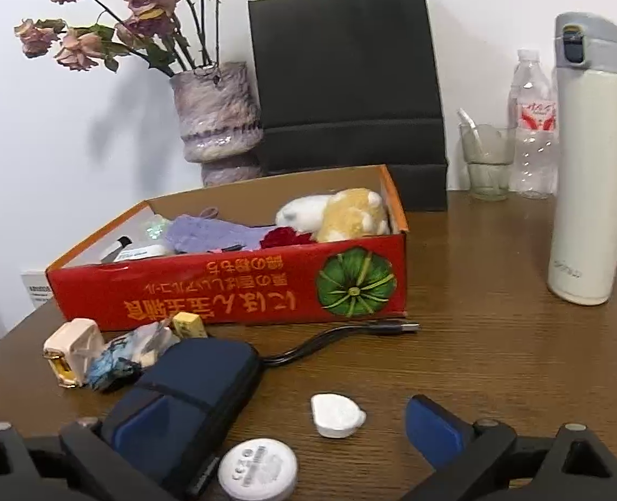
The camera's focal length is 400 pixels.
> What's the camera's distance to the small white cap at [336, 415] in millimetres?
~203 millimetres.
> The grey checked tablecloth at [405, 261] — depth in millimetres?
Not visible.
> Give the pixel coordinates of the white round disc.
[258, 471]
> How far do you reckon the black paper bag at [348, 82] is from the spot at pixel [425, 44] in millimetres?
~115 millimetres.
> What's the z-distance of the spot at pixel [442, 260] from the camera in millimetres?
~386 millimetres.
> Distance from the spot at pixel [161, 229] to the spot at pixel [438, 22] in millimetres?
~491 millimetres.
